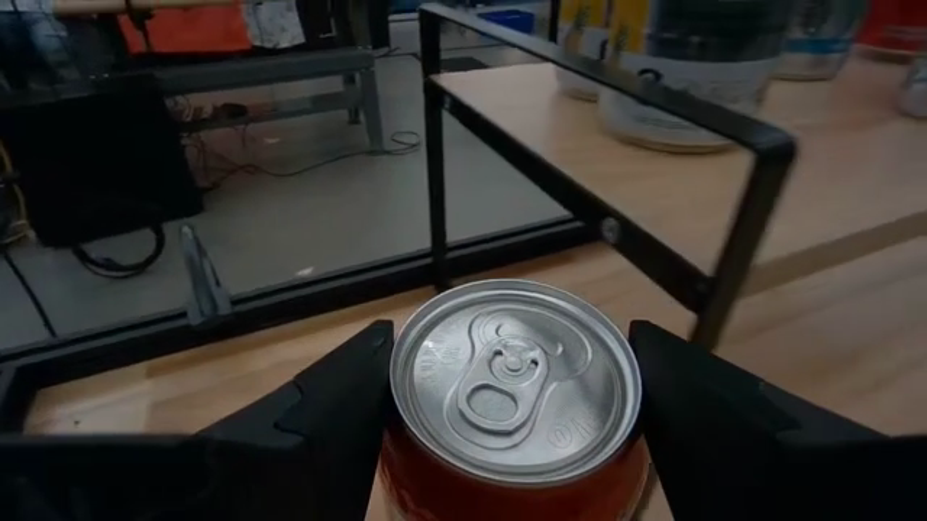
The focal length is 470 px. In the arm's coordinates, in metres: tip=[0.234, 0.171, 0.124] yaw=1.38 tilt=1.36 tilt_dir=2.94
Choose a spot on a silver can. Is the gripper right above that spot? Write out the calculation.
Silver can: at (516, 375)
Going straight down, the gripper lands at: (510, 346)
Offset right in the image ≈ 0.001 m
Offset up in the image ≈ -0.013 m
Image right, in the arm's axes = (cos(yaw), sin(yaw)) = (cos(1.38), sin(1.38)) = (0.190, 0.982)
Image up, in the arm's axes = (-sin(yaw), cos(yaw)) = (-0.982, 0.190)
Move = offset right × image right + offset up × image up = 0.001 × (0.190, 0.982) + (-0.013) × (-0.982, 0.190) = (0.013, -0.001) m
Target = tip + move = (0.234, 0.171) + (0.013, -0.001) = (0.247, 0.170) m
Length of the move = √(0.013² + (-0.001)²) = 0.013 m
Lined up (within 0.02 m)? 0.013 < 0.02, so yes
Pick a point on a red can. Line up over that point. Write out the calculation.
Red can: at (892, 34)
Going straight down, the gripper lands at: (510, 346)
Offset right in the image ≈ 0.228 m
Offset up in the image ≈ 0.208 m
Image right, in the arm's axes = (cos(yaw), sin(yaw)) = (cos(1.38), sin(1.38)) = (0.190, 0.982)
Image up, in the arm's axes = (-sin(yaw), cos(yaw)) = (-0.982, 0.190)
Move = offset right × image right + offset up × image up = 0.228 × (0.190, 0.982) + 0.208 × (-0.982, 0.190) = (-0.161, 0.263) m
Target = tip + move = (0.234, 0.171) + (-0.161, 0.263) = (0.073, 0.434) m
Length of the move = √((-0.161)² + 0.263²) = 0.308 m
Lined up before the move (within 0.02 m)? 0.308 ≥ 0.02, so no
